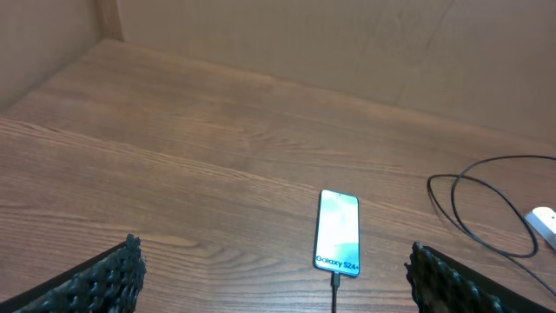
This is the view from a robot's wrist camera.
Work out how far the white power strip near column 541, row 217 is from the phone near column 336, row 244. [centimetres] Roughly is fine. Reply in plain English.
The distance from the white power strip near column 541, row 217 to the phone near column 336, row 244 is 46 centimetres.
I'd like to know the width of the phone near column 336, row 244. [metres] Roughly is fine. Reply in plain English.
A grasp on the phone near column 336, row 244 requires a jaw opening of about 0.08 metres.
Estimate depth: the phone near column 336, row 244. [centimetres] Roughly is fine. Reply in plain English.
Measured from the camera, the phone near column 336, row 244 is 48 centimetres away.
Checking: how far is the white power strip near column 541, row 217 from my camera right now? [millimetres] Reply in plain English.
The camera sees the white power strip near column 541, row 217 at a depth of 575 millimetres.
